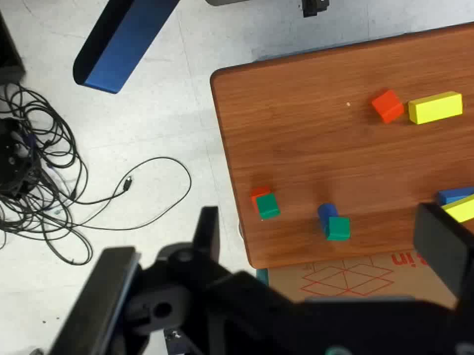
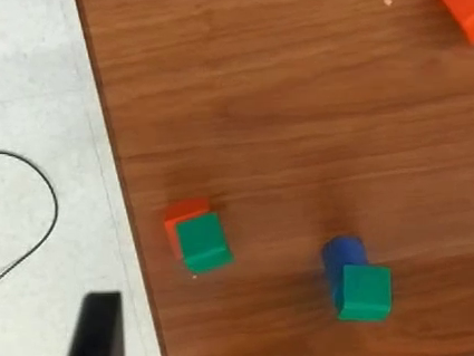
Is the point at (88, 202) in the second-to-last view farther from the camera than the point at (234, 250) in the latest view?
yes
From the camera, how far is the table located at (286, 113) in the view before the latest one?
0.539 m
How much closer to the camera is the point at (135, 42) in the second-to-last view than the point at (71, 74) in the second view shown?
1.051 m
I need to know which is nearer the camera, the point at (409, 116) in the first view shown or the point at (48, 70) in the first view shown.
the point at (409, 116) in the first view shown
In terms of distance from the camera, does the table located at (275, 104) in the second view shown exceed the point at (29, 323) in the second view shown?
no
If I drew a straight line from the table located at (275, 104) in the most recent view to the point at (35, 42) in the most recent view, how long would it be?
0.862 m
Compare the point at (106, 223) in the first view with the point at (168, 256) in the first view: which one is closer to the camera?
the point at (168, 256) in the first view
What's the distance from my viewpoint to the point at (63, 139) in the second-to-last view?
1.417 m
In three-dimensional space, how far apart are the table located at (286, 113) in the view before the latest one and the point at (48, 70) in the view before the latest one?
1.110 m
